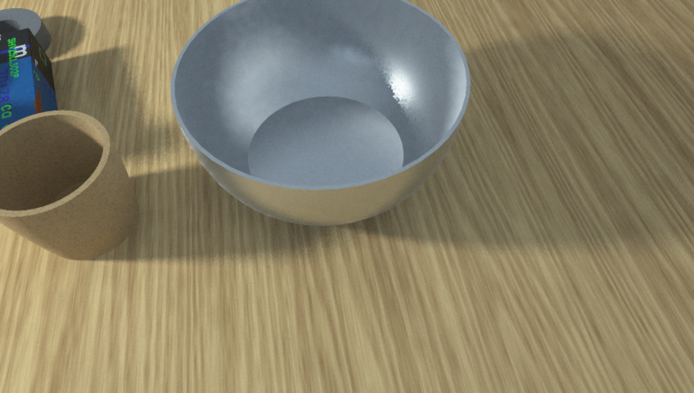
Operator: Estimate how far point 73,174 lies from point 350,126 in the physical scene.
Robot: 21.9 centimeters
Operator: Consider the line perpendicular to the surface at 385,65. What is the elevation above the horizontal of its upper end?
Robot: 26 deg
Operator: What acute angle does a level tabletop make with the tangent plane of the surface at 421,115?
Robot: 56 deg
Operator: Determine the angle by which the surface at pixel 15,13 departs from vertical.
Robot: 90 deg
